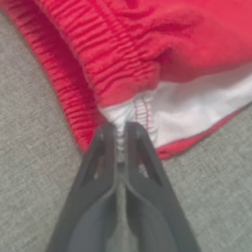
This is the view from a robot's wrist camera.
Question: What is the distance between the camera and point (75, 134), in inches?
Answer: approximately 4.5 inches

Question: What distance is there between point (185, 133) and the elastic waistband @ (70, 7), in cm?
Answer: approximately 5.6 centimeters

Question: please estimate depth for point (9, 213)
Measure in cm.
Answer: approximately 10.4 centimeters

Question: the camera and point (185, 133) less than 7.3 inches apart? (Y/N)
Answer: Y

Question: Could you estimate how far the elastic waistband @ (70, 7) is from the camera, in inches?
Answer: approximately 4.2 inches

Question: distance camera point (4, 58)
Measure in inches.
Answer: approximately 4.9 inches

